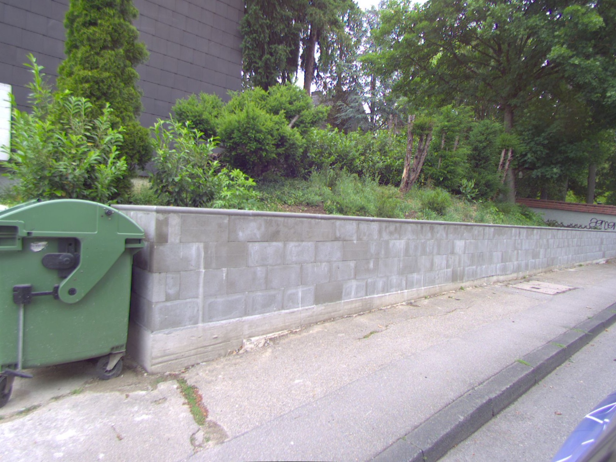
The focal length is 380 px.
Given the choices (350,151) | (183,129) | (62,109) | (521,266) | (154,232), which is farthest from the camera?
(350,151)

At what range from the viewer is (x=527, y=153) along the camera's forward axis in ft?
58.8

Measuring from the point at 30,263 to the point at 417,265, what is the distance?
511 cm

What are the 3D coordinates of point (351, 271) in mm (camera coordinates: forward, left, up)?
(5045, -565, -504)

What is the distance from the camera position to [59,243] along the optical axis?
108 inches

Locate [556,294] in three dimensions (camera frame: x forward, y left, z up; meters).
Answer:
(7.27, -4.58, -1.13)

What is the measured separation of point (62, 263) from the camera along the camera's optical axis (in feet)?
8.82

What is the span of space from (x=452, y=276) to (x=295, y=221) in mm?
3909

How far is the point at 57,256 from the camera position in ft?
8.86

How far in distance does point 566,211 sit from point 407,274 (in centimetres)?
1948

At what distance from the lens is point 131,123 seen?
16.0 ft

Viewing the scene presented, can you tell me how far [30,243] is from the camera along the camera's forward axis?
2.64 metres

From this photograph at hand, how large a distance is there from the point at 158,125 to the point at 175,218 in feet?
6.70

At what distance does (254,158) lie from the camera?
254 inches

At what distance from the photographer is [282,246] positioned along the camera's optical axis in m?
4.21

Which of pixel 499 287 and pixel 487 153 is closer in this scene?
pixel 499 287

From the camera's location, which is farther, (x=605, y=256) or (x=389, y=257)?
(x=605, y=256)

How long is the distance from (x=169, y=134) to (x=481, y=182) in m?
11.6

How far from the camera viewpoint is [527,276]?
938 cm

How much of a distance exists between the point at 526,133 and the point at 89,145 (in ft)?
59.2

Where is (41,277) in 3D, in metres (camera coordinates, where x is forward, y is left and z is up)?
(2.68, 1.92, -0.32)

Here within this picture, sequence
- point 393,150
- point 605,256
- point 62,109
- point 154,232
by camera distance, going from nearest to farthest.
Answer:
point 154,232 < point 62,109 < point 393,150 < point 605,256

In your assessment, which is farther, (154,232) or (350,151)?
(350,151)
